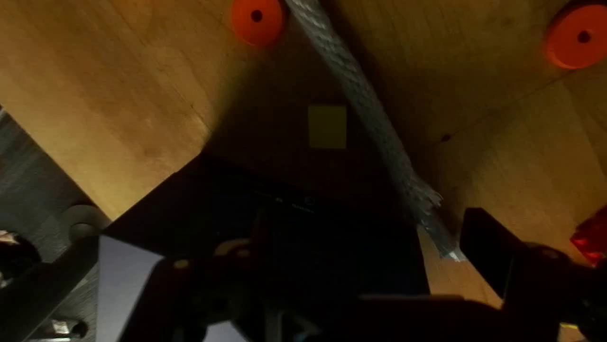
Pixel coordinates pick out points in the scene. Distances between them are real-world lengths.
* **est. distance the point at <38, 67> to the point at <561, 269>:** 0.360 meters.
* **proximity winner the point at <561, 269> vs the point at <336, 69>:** The point at <561, 269>.
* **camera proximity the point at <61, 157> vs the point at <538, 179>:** The point at <538, 179>.
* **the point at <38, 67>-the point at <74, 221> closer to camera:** The point at <38, 67>.
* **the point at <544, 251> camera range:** 0.115 meters.
